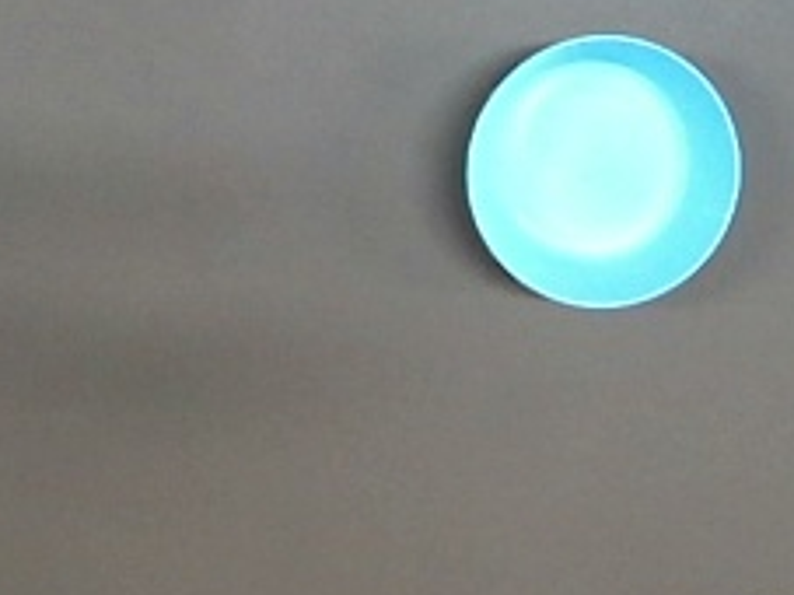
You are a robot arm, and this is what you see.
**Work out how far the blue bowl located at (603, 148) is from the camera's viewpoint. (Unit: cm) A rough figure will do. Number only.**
63

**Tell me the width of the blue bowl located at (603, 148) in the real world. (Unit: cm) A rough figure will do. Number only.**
12

